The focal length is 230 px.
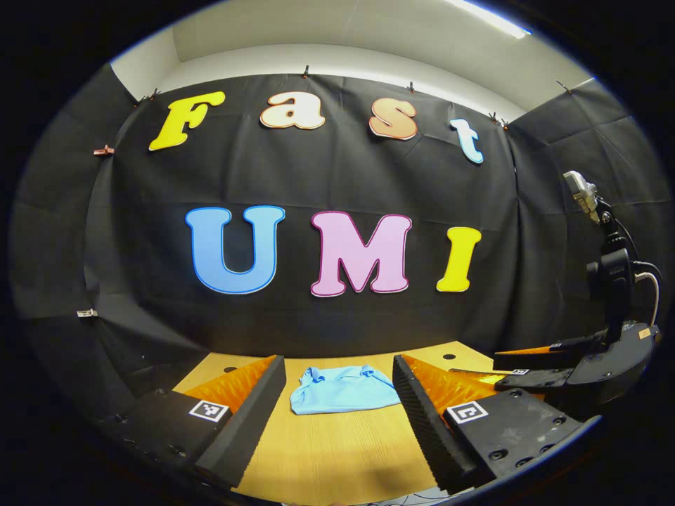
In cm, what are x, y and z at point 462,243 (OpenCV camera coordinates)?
(47.8, -4.4, 78.0)

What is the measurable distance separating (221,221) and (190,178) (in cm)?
23.6

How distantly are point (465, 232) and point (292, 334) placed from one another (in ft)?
2.534

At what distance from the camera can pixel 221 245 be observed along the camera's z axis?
2.162 ft

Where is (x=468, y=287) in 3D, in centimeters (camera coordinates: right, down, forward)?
(52.9, 15.5, 80.0)

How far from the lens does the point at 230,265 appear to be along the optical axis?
67.2 cm

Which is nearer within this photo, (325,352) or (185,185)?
(185,185)

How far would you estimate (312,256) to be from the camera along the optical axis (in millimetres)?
712

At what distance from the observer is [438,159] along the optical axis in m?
0.749

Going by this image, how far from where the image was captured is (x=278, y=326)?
0.721 metres

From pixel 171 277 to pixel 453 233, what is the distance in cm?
104.7

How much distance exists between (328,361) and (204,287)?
535 mm

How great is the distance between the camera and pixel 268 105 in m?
0.658

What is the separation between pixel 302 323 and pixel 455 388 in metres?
0.700

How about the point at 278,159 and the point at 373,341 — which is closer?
the point at 278,159

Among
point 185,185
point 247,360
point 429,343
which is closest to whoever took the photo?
point 185,185

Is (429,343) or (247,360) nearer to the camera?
(247,360)

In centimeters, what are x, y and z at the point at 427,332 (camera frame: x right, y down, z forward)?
(35.6, 36.2, 80.7)

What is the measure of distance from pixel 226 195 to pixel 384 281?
0.623 m

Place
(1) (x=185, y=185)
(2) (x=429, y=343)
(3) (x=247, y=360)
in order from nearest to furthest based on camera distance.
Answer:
1. (1) (x=185, y=185)
2. (3) (x=247, y=360)
3. (2) (x=429, y=343)

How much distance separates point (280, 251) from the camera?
2.290 feet

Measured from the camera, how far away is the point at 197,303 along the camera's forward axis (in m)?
0.662

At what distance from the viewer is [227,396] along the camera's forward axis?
0.080 meters
